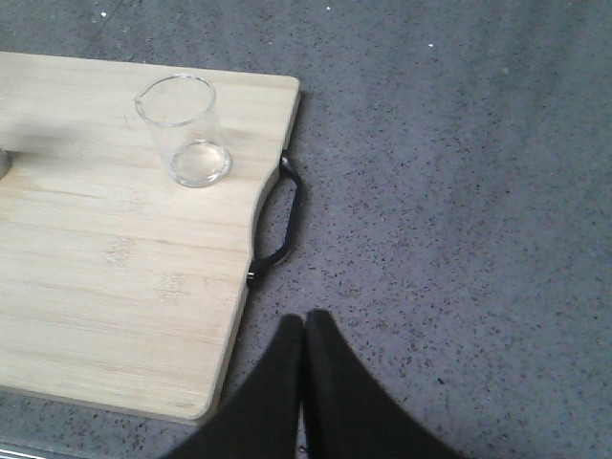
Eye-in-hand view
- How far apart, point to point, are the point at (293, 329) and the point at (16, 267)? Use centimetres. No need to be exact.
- About 25 centimetres apart.
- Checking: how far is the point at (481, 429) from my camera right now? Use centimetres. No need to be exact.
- Estimated at 24 centimetres.
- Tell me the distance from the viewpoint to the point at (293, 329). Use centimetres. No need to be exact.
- 10 centimetres from the camera.
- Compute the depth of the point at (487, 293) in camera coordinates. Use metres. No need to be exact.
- The depth is 0.29 metres.
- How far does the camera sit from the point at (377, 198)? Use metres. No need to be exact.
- Approximately 0.33 metres.
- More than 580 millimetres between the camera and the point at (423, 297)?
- no
